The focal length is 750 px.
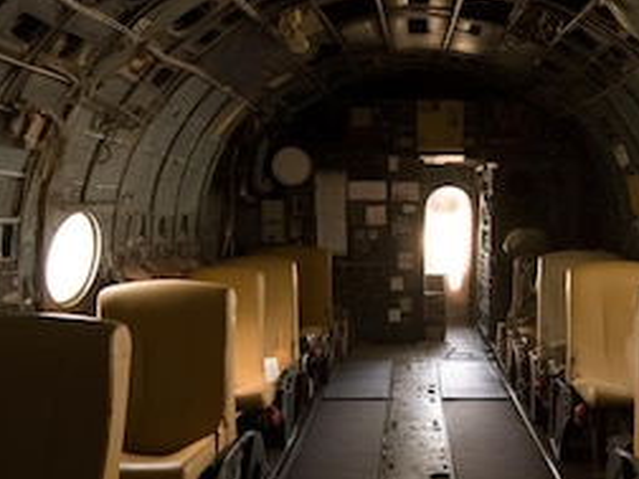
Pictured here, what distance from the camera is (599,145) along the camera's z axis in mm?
10828

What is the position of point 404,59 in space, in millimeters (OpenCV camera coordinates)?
(1258, -2583, 10780)

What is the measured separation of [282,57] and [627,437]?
5.63 meters

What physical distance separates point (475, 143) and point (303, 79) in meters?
3.42

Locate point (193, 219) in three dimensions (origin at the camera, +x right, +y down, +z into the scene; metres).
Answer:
(-1.63, -0.27, 10.34)

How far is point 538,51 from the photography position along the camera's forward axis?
860 cm

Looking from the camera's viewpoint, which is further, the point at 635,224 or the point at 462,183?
the point at 462,183

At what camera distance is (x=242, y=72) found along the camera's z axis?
27.5 ft

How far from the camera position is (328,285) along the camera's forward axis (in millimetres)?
10534

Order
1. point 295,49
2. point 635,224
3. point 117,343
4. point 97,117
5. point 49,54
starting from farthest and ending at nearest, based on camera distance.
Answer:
1. point 635,224
2. point 295,49
3. point 97,117
4. point 49,54
5. point 117,343

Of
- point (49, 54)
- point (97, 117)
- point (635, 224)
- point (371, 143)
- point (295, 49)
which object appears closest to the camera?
point (49, 54)

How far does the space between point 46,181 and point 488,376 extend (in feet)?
21.1

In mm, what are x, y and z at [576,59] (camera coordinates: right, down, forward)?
(2910, -2024, 8210)

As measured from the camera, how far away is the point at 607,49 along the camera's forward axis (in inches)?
288

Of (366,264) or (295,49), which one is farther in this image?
(366,264)

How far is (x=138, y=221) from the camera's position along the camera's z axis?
8218 mm

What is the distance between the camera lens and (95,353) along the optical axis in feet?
11.8

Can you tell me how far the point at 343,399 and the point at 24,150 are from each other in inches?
190

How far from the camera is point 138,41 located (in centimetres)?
577

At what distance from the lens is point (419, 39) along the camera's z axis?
9.28 metres

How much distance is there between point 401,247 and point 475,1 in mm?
5799

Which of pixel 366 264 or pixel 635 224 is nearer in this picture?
pixel 635 224

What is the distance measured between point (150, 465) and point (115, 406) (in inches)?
42.7
